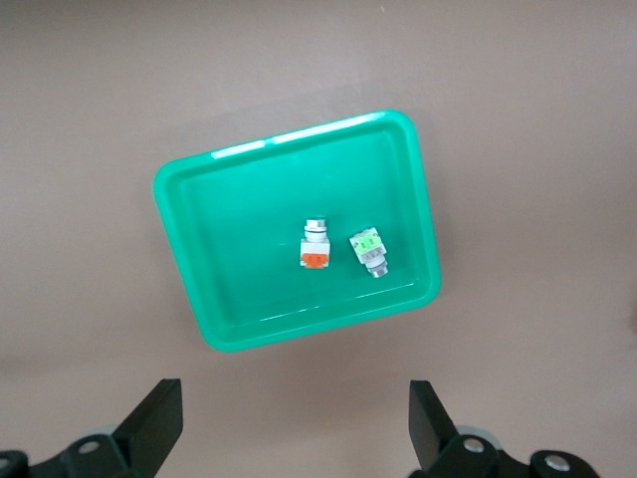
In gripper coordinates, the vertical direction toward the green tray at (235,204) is up.
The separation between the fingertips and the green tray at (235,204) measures 37 centimeters.
